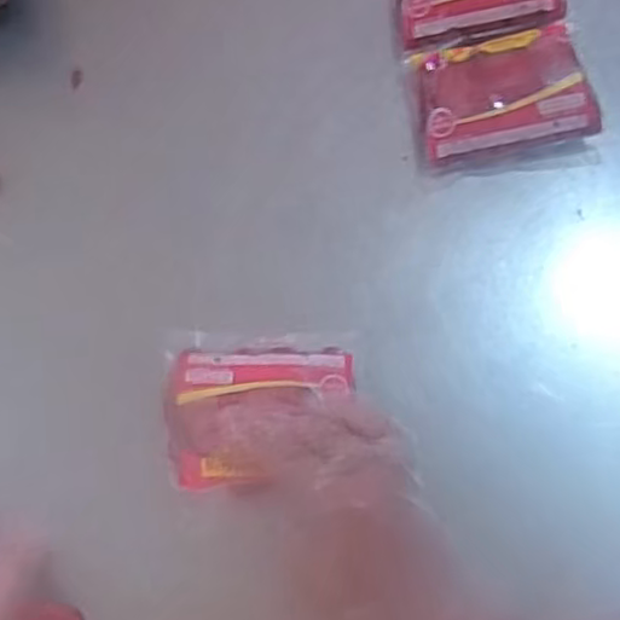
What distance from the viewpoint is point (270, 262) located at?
2.225ft

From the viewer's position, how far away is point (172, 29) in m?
0.71

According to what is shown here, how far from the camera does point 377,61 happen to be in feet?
2.20

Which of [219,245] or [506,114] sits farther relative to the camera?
[219,245]

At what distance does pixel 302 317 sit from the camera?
2.167 feet

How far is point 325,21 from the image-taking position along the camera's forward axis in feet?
2.27

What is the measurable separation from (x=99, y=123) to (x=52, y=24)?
0.324ft

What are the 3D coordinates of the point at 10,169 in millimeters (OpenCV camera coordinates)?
(-247, -116, 680)

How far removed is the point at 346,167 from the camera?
67.1 cm

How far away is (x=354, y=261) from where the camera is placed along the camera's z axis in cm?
65.8

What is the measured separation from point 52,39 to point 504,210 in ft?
1.34

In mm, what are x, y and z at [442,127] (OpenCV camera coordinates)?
(101, -139, 623)

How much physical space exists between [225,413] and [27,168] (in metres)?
0.28

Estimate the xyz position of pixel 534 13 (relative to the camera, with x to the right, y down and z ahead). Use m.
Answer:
(0.178, -0.234, 0.639)

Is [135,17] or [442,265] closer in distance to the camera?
[442,265]

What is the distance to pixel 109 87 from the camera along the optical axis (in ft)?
2.29

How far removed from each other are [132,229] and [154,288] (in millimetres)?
53

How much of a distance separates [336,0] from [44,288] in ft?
1.12

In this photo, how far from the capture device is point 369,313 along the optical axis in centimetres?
64.3

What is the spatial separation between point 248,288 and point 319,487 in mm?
205
